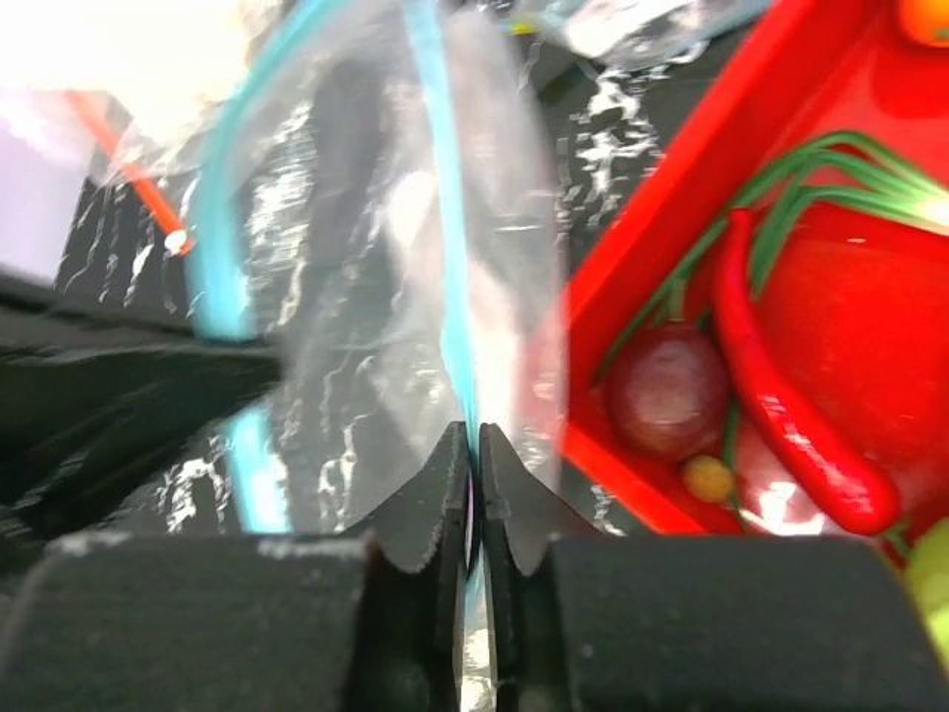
Pushing the red tray at (825,66) from its left side in the image, would it travel toward the middle or the edge of the photo? Answer in JSON.

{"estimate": "the edge"}

If the gripper is at the image centre, which way, left or right, must it move in the image to reach the red chilli at (857,496)? Answer in JSON.

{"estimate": "right"}

